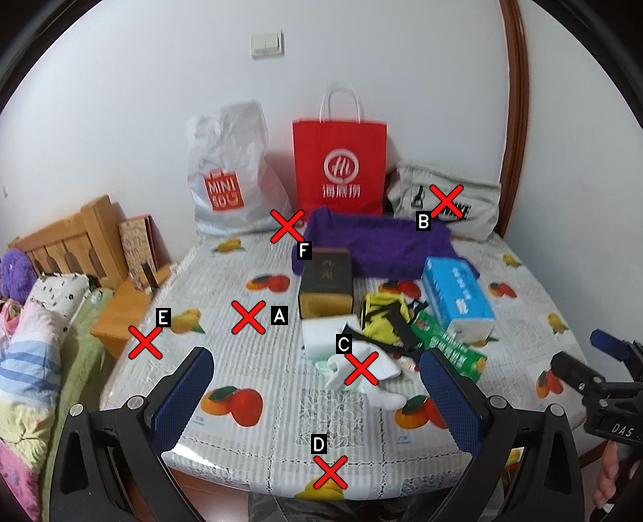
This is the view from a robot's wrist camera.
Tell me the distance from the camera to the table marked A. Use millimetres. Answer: Roughly 392 millimeters
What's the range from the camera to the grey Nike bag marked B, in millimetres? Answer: Roughly 559 millimeters
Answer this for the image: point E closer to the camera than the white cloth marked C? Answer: No
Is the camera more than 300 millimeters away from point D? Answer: No
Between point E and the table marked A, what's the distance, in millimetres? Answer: Roughly 193 millimeters
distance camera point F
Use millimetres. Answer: Roughly 632 millimeters
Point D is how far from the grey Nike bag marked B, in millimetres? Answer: Roughly 630 millimeters
